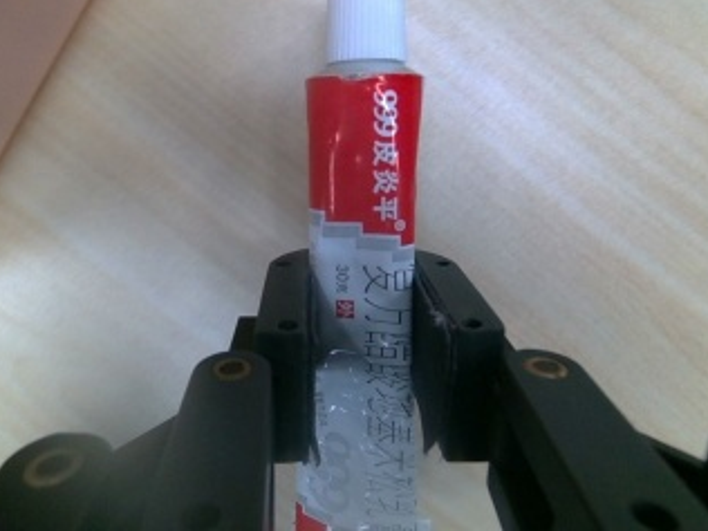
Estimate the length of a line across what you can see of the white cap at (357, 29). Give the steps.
Real size: about 1.3 cm
Edges: (328, 29), (404, 29)
Apparent size = 404 - 328 = 76 px
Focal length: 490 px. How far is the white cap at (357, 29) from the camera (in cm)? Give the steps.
Depth = focal length * real size / apparent size = 490 * 1.3 / 76 = 8.4 cm
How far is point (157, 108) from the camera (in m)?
0.111
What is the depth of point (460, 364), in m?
0.074
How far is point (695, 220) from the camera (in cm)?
11.3
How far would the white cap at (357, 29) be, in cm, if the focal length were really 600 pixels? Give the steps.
Depth = focal length * real size / apparent size = 600 * 1.3 / 76 = 10.3 cm
